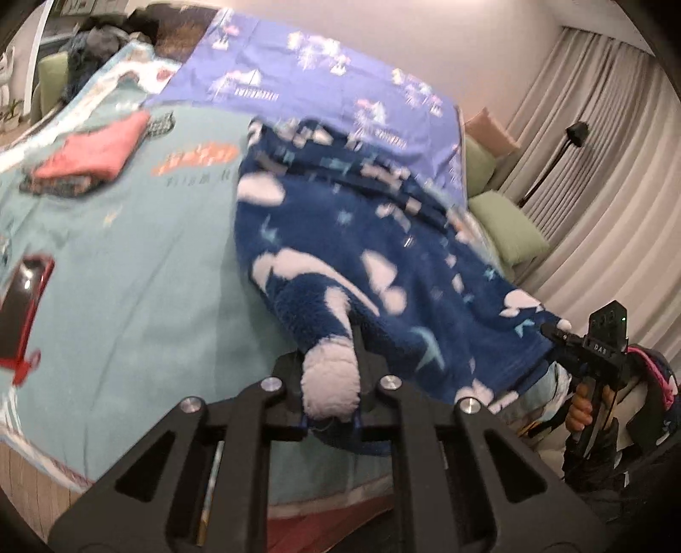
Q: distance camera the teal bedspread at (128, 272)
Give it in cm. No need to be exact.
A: Depth: 19 cm.
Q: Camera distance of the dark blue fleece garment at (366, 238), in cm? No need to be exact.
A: The camera is 29 cm from the dark blue fleece garment at (366, 238).
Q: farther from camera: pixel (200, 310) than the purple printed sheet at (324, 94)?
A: Nope
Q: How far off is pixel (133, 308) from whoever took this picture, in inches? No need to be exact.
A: Close to 7 in.
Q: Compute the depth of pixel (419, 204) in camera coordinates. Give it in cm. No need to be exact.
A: I'd say 43 cm.
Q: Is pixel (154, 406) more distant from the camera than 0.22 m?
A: Nope
